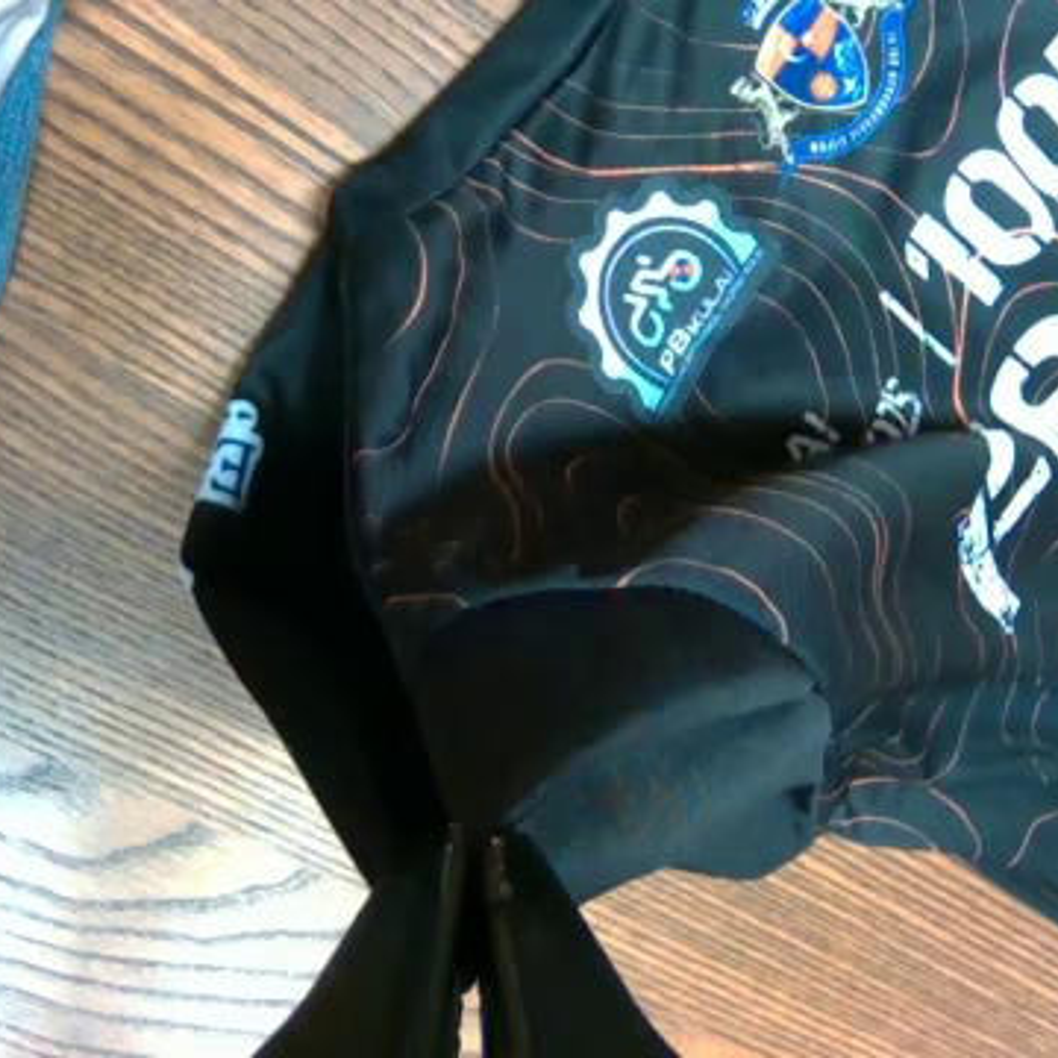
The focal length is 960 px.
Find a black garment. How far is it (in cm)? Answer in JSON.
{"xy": [806, 495], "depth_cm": 23.5}
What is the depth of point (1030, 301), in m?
0.255
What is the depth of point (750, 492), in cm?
23.3
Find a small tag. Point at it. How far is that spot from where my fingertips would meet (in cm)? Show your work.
Where the fingertips would meet: at (470, 870), depth: about 9.5 cm
Small tag: at (236, 445), depth: about 21.7 cm
Ahead = object depth - fingertip depth = 21.7 - 9.5 = 12.2 cm
Right of the fingertips: about -5.4 cm
Down from the fingertips: about -5.3 cm
Total distance = sqrt(ahead^2 + right^2 + down^2) = sqrt(12.2^2 + (-5.4)^2 + (-5.3)^2) = 14.4 cm
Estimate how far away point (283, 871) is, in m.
0.245
